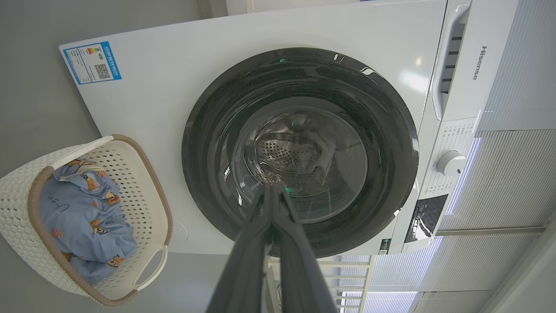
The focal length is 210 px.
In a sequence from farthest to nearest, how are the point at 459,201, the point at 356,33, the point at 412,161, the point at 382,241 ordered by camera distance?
1. the point at 459,201
2. the point at 382,241
3. the point at 412,161
4. the point at 356,33

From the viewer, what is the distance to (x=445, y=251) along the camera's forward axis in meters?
1.67

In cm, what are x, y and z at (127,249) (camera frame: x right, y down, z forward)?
(-29.6, 19.0, 41.2)

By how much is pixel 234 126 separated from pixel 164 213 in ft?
0.94

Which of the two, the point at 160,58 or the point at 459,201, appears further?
the point at 459,201

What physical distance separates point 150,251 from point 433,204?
65.4cm

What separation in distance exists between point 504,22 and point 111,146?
70.3 cm

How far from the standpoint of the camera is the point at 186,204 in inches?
20.91

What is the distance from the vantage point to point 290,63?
32.8 cm

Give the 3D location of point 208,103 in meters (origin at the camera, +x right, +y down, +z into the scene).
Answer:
(-0.118, -0.084, 0.366)

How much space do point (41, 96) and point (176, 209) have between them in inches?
13.73

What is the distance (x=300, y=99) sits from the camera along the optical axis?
382mm

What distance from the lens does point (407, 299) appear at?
2021mm

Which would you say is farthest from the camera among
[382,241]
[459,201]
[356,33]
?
[459,201]

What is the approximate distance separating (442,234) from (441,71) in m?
1.76

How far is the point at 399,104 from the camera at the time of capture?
34.4cm

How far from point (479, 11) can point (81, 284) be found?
70.7 centimetres

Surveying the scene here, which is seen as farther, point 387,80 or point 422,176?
point 422,176

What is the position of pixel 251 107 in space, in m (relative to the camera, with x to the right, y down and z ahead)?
(-0.047, -0.081, 0.381)

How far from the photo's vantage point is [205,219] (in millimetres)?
552

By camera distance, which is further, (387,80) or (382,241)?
(382,241)

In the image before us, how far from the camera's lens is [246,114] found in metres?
0.39

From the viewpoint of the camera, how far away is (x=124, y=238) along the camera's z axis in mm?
410
